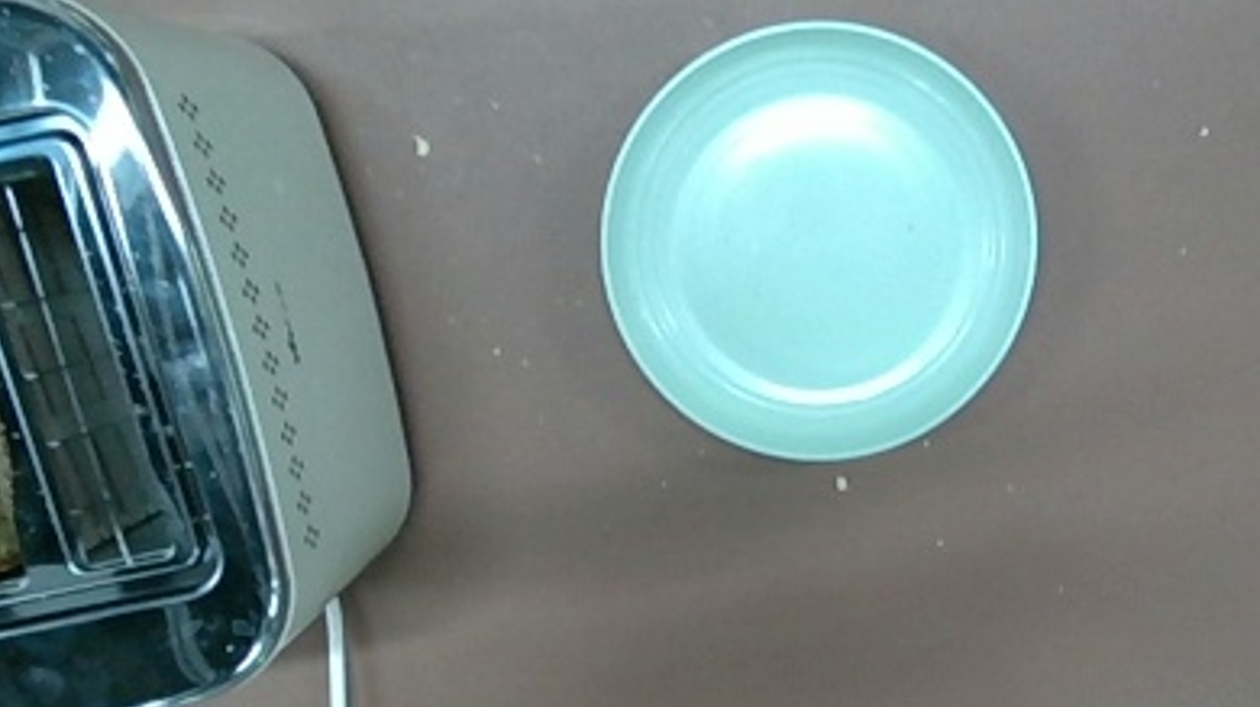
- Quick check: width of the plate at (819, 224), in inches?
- Approximately 8 inches
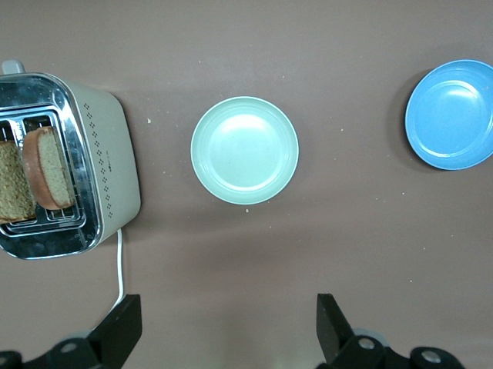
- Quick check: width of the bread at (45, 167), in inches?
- Approximately 2 inches
